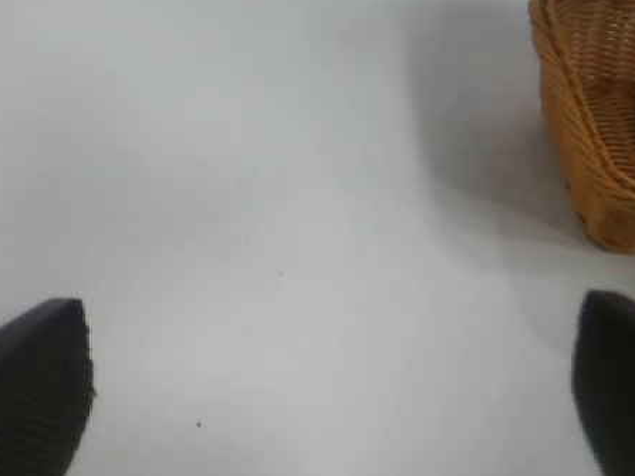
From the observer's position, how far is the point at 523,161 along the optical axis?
483 mm

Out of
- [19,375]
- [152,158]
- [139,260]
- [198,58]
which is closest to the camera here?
[19,375]

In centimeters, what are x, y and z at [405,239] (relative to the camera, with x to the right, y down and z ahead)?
(5.3, 0.1, 44.0)

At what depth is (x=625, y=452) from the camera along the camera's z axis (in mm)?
111

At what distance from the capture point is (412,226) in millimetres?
447

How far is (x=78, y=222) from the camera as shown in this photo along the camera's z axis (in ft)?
1.441

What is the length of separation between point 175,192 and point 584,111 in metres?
0.245

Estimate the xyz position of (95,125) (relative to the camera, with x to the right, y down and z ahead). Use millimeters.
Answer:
(-146, -74, 488)

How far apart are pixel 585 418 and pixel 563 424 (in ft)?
0.887

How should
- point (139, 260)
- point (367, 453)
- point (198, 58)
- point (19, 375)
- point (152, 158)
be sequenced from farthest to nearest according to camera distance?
1. point (198, 58)
2. point (152, 158)
3. point (139, 260)
4. point (367, 453)
5. point (19, 375)

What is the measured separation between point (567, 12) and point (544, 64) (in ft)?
0.205

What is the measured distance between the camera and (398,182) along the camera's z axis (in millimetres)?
468

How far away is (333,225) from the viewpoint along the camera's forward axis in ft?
1.460

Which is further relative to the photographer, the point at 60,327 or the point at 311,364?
the point at 311,364

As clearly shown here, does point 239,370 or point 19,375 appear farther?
point 239,370

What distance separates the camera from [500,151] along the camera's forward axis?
19.22 inches

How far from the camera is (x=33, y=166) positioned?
46.4 centimetres

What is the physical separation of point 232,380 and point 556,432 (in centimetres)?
16.5

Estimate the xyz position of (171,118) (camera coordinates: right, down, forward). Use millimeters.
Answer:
(-99, -81, 495)

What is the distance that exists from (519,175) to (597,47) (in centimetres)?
11.0

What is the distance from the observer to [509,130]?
501 mm

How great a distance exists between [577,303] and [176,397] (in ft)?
0.741

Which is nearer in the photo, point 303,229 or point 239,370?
point 239,370
